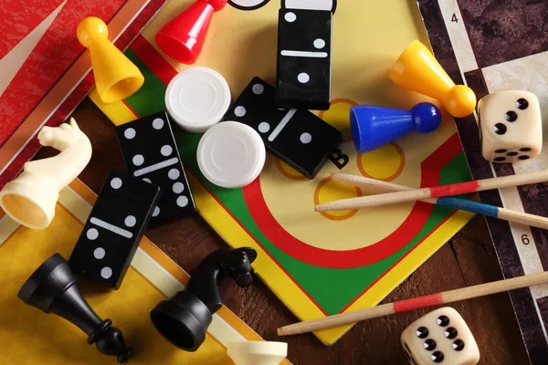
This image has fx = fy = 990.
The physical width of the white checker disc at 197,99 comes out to 17 mm.
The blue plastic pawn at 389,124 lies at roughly 257 mm from the camera.
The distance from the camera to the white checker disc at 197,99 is 264 mm.
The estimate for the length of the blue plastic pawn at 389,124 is 24 mm.
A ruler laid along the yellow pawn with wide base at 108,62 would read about 23 mm.
